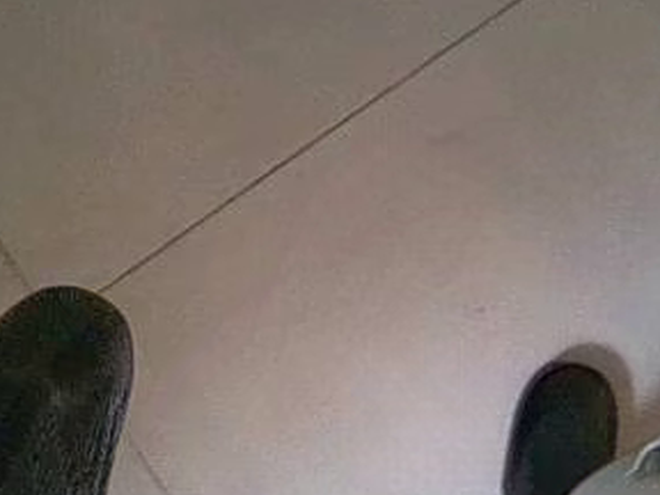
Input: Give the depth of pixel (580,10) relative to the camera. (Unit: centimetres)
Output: 60.7 cm
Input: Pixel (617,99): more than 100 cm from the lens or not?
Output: Nope
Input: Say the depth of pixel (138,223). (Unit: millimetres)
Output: 628 mm
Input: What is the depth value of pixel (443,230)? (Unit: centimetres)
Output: 61.2 cm
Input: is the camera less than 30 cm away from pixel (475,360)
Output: Nope
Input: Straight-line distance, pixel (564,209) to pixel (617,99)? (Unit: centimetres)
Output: 7.9 cm
